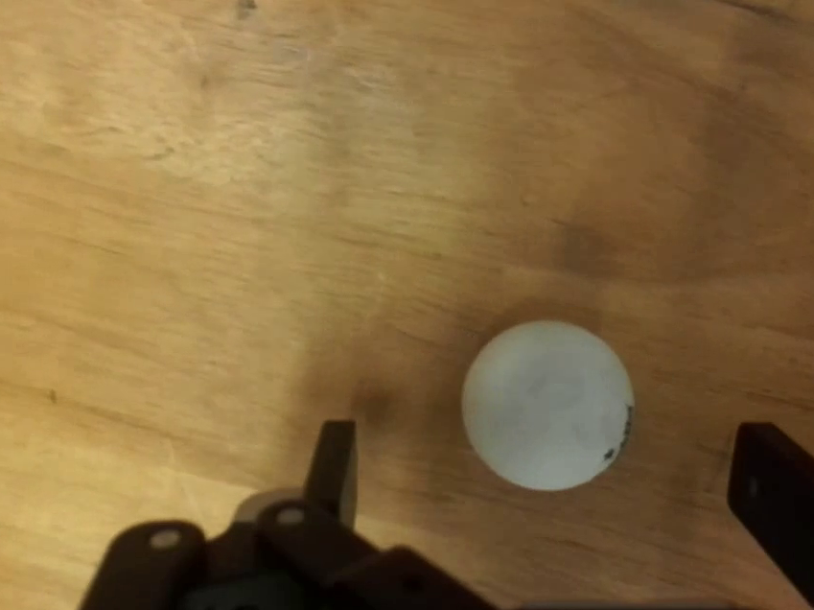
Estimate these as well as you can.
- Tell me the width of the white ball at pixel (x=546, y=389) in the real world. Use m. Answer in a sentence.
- The white ball at pixel (x=546, y=389) measures 0.039 m across.
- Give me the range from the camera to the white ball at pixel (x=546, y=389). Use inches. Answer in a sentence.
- From the viewpoint of this photo, the white ball at pixel (x=546, y=389) is 6.3 in away.
